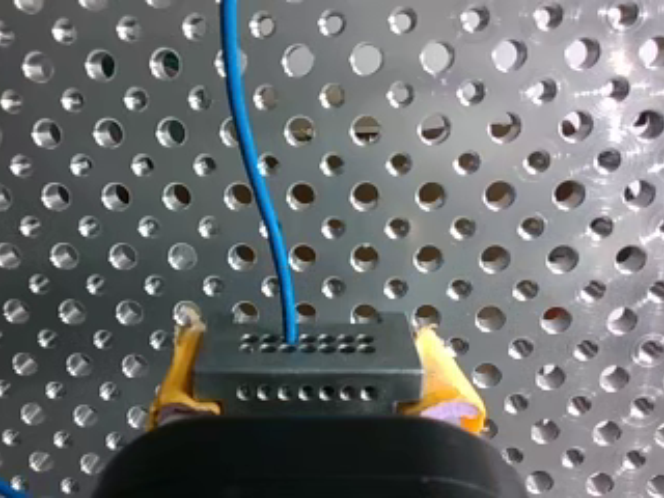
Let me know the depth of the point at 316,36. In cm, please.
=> 18.4 cm
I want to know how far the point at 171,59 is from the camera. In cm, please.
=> 19.0 cm
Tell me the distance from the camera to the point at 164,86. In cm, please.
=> 18.9 cm
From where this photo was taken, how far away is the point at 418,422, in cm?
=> 8.2 cm
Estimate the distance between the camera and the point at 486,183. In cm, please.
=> 19.3 cm
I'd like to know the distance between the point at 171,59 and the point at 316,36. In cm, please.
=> 4.5 cm
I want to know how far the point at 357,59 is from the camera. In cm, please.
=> 18.6 cm
